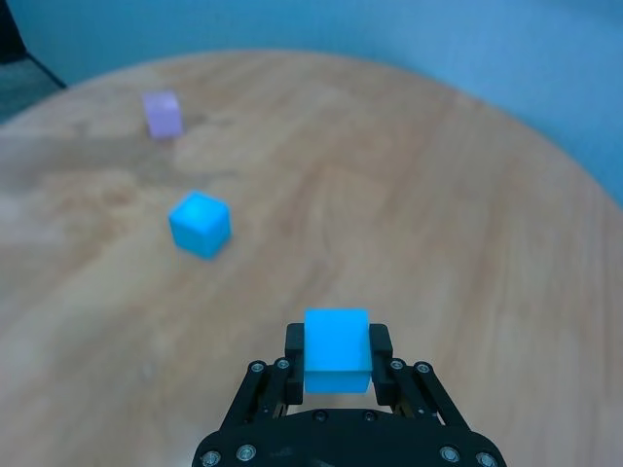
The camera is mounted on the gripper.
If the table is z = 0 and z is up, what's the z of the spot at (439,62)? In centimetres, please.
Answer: 2.0 centimetres
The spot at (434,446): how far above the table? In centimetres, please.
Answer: 12.0 centimetres
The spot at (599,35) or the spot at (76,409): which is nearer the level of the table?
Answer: the spot at (76,409)
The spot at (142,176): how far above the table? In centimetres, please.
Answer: 0.0 centimetres
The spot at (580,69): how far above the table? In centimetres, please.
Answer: 7.0 centimetres
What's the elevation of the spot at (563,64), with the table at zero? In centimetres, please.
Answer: 6.9 centimetres
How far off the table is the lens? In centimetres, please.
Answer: 22.2 centimetres
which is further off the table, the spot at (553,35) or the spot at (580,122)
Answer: the spot at (553,35)
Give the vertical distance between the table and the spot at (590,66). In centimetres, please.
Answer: 7.5 centimetres
